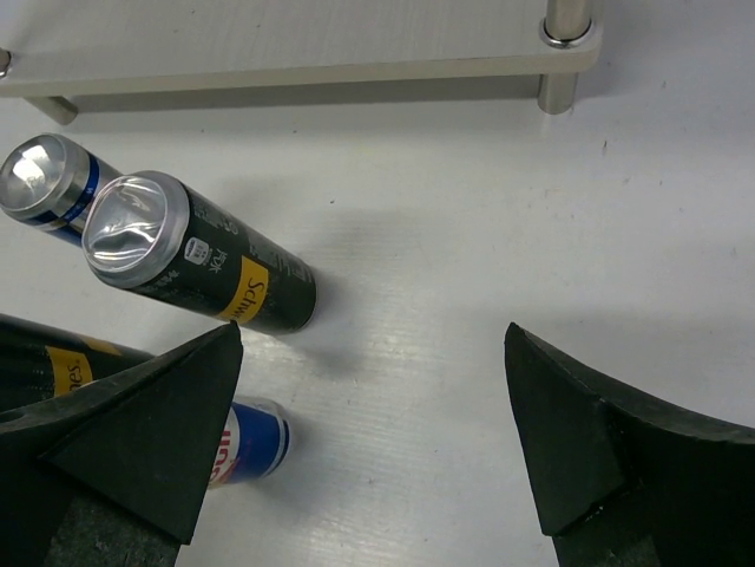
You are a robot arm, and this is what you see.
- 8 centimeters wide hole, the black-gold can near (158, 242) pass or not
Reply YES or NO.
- YES
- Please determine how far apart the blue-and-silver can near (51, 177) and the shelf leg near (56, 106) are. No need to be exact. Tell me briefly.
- Close to 27 centimeters.
